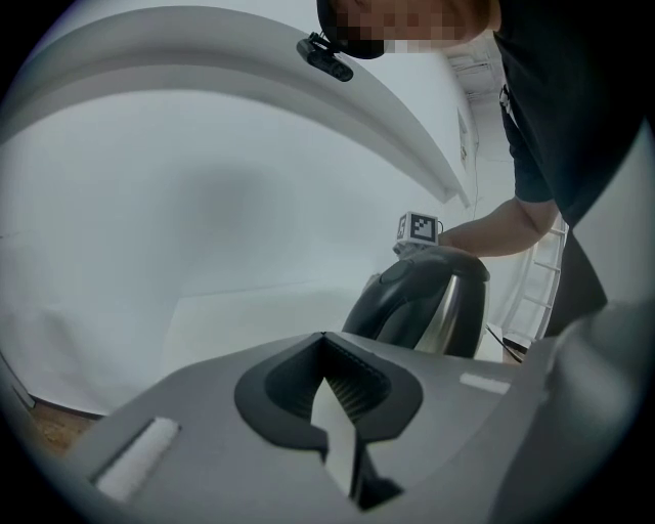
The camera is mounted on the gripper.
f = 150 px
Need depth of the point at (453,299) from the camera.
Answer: approx. 12.3 cm
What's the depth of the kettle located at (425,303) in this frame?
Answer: approx. 11.8 cm
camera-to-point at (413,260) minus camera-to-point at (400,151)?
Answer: approx. -45.6 cm
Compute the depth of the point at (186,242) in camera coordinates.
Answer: approx. 31.4 cm
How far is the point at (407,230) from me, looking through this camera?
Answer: approx. 26.8 cm
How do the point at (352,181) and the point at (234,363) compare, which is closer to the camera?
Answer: the point at (234,363)
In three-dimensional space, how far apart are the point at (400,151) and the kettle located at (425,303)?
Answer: approx. 74.5 cm
